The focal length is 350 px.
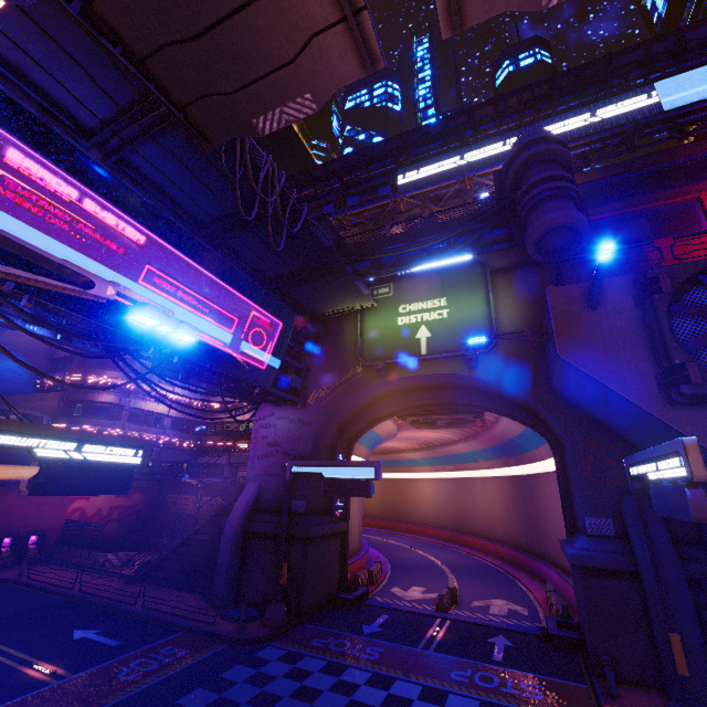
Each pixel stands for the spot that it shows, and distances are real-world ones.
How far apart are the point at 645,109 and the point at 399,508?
55720mm

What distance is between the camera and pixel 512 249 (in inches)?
765

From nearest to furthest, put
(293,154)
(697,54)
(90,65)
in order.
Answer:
(90,65), (697,54), (293,154)

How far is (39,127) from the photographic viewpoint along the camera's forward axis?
9.34 m

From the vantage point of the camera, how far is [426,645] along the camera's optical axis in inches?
594

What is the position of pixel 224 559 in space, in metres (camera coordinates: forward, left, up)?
(18.88, 6.87, -11.00)

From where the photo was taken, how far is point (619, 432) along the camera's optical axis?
1458 centimetres

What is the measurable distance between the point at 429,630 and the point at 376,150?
48.4m

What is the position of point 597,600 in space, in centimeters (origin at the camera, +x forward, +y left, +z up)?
(1327, -914, -927)

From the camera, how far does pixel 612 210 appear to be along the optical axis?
33.9 meters

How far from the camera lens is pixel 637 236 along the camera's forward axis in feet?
56.1

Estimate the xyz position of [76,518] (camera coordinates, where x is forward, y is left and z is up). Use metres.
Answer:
(29.47, 23.07, -13.77)

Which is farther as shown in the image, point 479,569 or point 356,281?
point 479,569

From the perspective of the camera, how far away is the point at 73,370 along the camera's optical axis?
3381cm

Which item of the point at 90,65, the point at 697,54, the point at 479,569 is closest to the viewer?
the point at 90,65

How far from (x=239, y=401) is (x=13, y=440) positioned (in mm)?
10828

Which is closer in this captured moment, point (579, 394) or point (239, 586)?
point (579, 394)

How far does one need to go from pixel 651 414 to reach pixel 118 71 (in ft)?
58.0

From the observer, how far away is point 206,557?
77.5 ft

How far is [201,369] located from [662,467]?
1667 cm

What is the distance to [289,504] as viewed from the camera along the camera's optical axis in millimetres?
20281

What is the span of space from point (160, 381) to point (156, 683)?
31.8 meters

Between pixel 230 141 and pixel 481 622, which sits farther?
pixel 481 622
